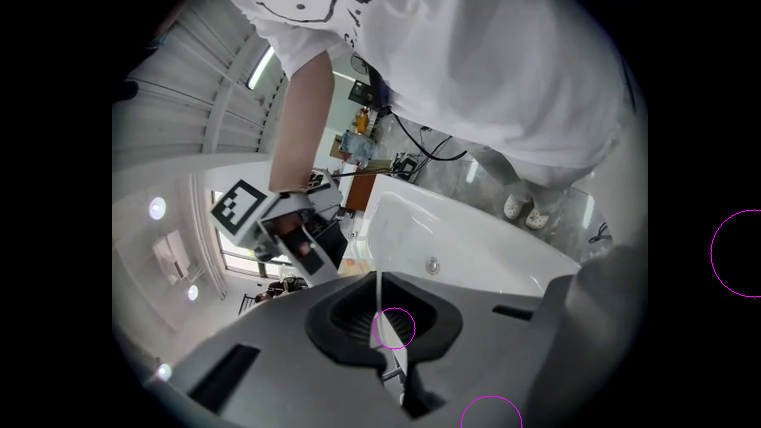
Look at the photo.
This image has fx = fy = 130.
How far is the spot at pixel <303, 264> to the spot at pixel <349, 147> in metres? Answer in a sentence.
The direct distance between the spot at pixel <303, 264> and the spot at pixel <349, 147> works out to 3.27 m.
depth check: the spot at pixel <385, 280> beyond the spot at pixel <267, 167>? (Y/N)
N
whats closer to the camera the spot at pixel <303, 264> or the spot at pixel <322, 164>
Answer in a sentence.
Of the spot at pixel <303, 264> and the spot at pixel <322, 164>, the camera is closer to the spot at pixel <303, 264>.
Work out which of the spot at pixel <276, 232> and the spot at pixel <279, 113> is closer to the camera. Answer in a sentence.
Of the spot at pixel <276, 232> and the spot at pixel <279, 113>, the shallower in depth is the spot at pixel <276, 232>.
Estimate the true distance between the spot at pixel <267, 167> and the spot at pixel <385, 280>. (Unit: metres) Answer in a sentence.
Going straight from the spot at pixel <267, 167> to the spot at pixel <385, 280> covers 4.03 m.
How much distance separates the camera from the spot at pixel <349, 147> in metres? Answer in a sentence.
The camera sees the spot at pixel <349, 147> at a depth of 2.87 m.
